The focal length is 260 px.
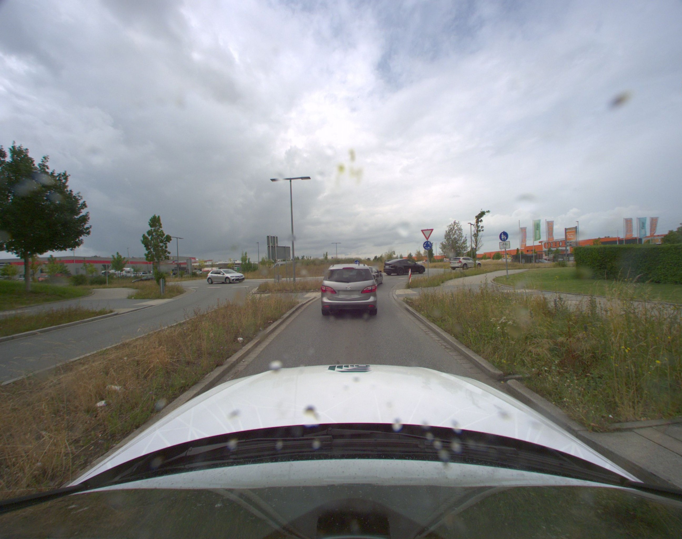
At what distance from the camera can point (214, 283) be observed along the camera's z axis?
26536 millimetres

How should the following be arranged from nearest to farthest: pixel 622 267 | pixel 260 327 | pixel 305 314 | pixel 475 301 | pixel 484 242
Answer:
pixel 475 301
pixel 260 327
pixel 305 314
pixel 622 267
pixel 484 242

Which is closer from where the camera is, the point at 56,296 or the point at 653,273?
the point at 653,273

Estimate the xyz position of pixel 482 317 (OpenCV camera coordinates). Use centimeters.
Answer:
(264, 94, 491)

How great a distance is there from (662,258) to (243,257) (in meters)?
69.6

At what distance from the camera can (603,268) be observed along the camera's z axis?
12.2 meters

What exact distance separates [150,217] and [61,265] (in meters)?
73.6

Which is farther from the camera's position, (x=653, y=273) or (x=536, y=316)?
(x=653, y=273)

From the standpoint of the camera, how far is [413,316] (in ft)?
24.8

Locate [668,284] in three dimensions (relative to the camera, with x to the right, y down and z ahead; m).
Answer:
(11.60, 0.58, 9.18)

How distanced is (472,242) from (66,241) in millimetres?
30663

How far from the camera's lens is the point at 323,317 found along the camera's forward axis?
7.48 meters

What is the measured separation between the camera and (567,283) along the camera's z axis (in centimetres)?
1174

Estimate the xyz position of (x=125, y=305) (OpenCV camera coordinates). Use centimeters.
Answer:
(-1101, 184, 1273)

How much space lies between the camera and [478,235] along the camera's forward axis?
25022 millimetres

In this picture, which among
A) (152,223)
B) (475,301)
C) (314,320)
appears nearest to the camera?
(475,301)

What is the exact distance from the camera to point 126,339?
5.96 m

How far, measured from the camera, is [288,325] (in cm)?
651

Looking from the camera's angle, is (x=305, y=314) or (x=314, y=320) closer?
(x=314, y=320)

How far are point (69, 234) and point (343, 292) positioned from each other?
58.3 feet

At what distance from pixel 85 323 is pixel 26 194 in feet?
33.3

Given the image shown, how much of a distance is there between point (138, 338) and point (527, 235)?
211 ft

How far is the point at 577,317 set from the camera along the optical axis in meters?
4.07
